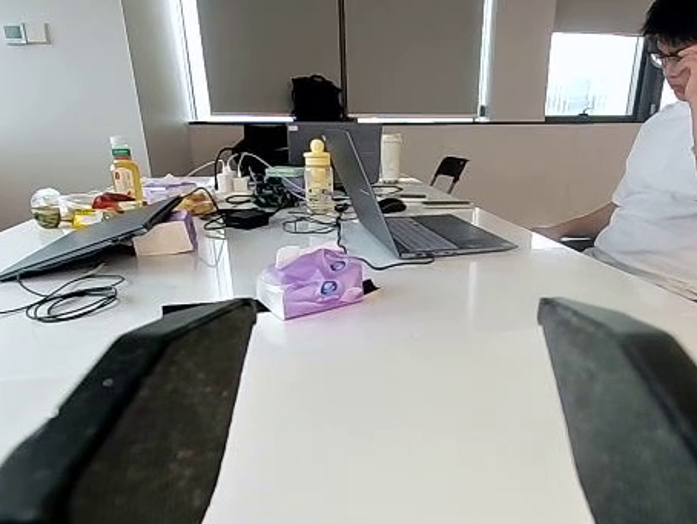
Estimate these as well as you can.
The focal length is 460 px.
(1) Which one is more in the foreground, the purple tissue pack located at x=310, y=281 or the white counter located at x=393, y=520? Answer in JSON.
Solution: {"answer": "white counter"}
